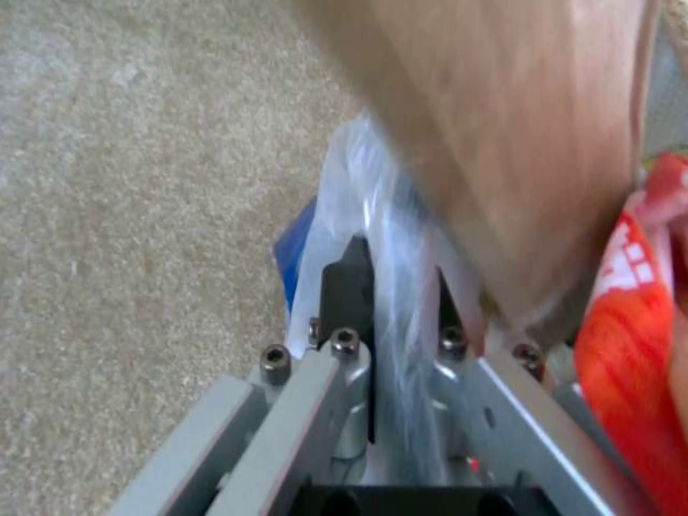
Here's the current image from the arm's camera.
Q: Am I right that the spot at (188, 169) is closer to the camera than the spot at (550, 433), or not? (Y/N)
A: N
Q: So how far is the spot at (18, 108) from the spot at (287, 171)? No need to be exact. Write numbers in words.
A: twenty-four centimetres
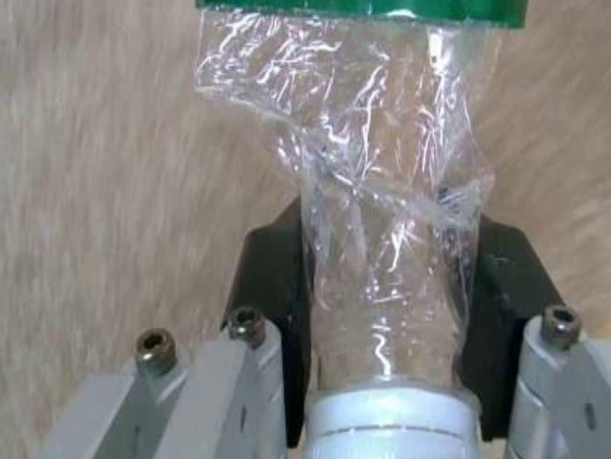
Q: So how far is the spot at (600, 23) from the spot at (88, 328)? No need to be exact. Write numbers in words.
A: thirty-one centimetres
